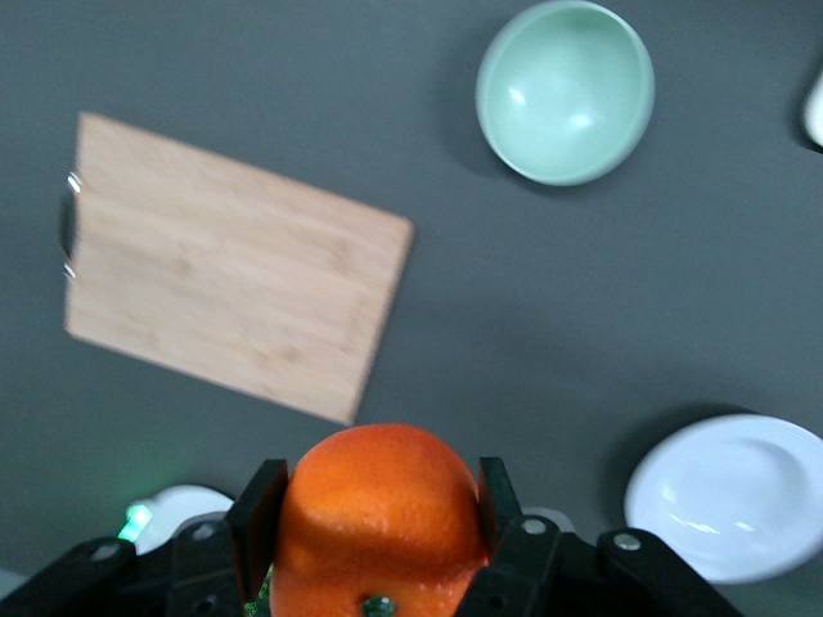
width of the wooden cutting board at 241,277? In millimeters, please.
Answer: I'd say 333 millimeters.
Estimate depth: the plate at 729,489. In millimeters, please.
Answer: Looks like 556 millimeters.
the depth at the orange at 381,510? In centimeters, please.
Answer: It's roughly 13 centimeters from the lens.
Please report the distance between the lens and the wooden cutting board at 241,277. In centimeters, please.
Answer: The camera is 51 centimeters from the wooden cutting board at 241,277.
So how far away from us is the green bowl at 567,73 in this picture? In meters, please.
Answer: Close to 0.43 meters.
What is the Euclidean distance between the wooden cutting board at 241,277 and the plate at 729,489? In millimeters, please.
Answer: roughly 585 millimeters
